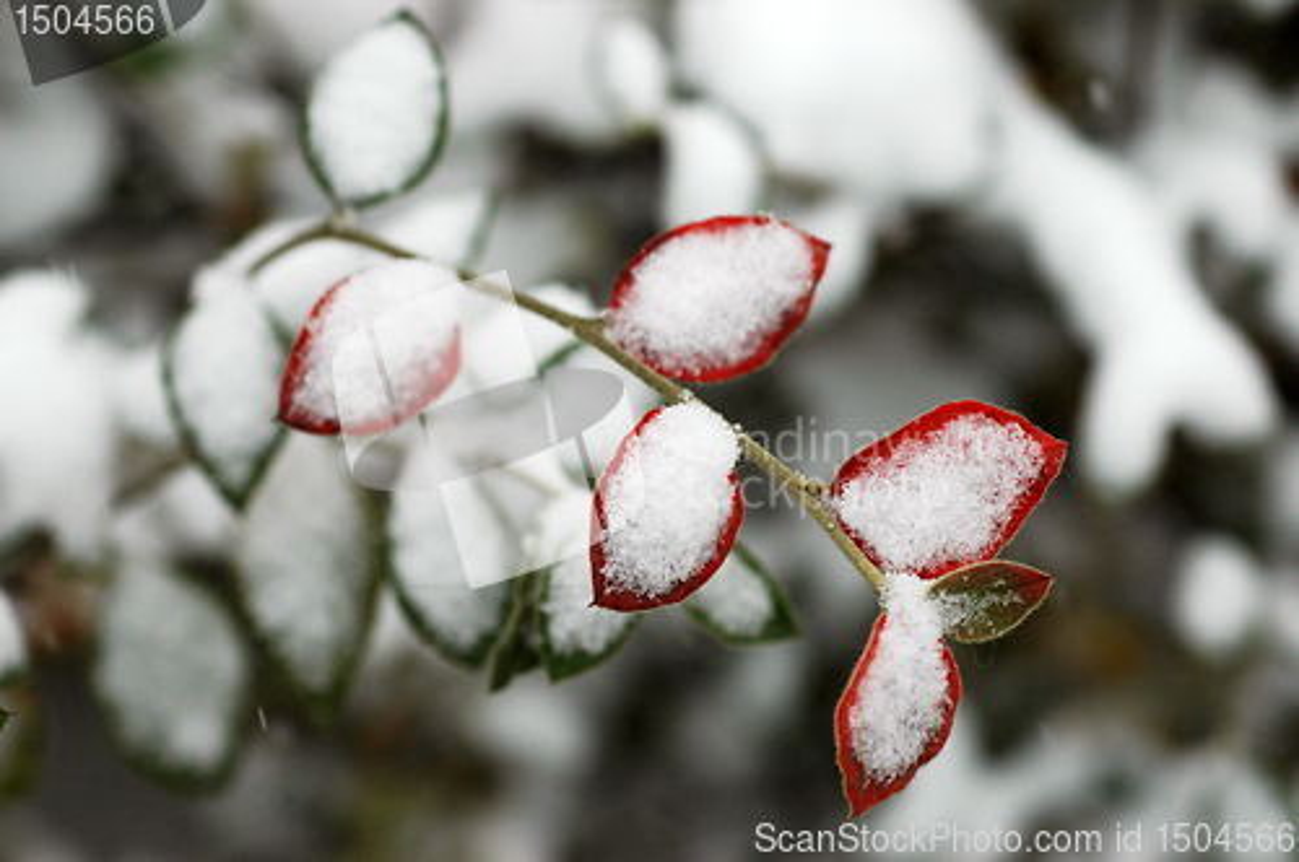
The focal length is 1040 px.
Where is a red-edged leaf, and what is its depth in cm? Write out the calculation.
Location: (944, 489)
Edge pixels: (845, 528), (1061, 442)
Size in the image = √((1061 - 845)² + (528 - 442)²) = 232 px
True size ≈ 3.0 cm
Distance = focal length × true size / size in the image = 1040 × 3.0 / 232 = 13.4 cm
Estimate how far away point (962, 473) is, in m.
0.13
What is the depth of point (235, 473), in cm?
19.1
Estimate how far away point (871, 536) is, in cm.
13.4
